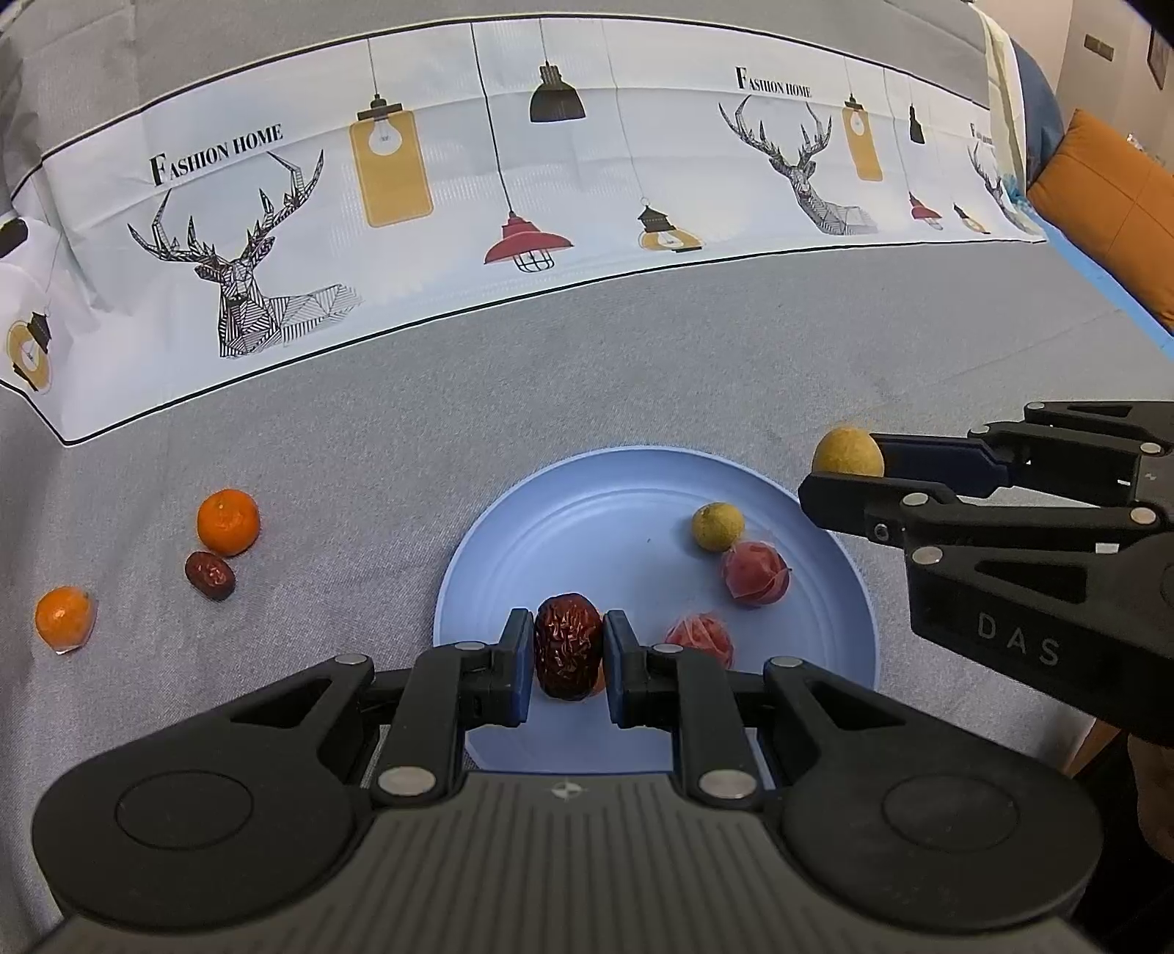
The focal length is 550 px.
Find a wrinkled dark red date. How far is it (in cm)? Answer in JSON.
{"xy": [569, 646], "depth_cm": 14.4}
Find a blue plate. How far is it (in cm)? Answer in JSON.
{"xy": [588, 507], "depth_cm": 28.2}
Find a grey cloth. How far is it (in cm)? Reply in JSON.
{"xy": [331, 478], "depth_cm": 29.8}
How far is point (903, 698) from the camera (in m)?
0.222
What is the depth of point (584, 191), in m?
0.469
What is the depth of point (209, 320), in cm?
37.3
